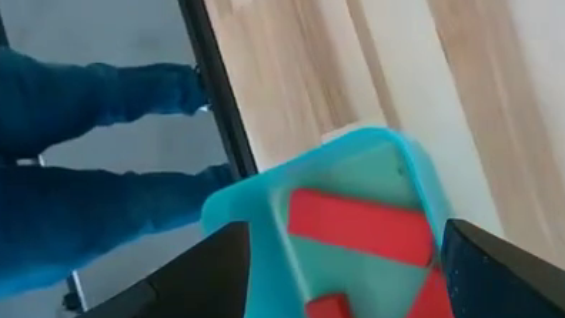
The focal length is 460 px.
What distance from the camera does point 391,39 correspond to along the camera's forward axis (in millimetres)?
269

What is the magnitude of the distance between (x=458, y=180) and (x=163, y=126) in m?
1.300

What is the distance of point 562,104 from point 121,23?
157.8 cm

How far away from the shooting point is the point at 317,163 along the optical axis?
0.965 feet

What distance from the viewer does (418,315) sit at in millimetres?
267

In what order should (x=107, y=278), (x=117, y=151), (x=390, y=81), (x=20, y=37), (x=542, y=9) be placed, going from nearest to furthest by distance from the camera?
1. (x=542, y=9)
2. (x=390, y=81)
3. (x=117, y=151)
4. (x=107, y=278)
5. (x=20, y=37)

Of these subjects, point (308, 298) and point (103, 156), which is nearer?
point (308, 298)

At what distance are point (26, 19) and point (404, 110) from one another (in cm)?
196.5

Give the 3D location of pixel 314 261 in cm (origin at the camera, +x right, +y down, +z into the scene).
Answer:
(2.2, 6.9, 30.7)

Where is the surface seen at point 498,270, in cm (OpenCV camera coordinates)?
(3.7, 1.9, 7.7)

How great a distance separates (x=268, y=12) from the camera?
307 mm

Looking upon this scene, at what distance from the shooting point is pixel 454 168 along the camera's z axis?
258 millimetres

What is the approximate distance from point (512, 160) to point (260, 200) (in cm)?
15.7

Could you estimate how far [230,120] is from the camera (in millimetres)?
332

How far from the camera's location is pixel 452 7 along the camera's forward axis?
0.821 ft

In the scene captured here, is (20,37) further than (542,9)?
Yes

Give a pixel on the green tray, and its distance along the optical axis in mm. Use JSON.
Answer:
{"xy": [268, 211], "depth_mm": 317}

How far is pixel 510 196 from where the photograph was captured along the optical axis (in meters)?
0.245
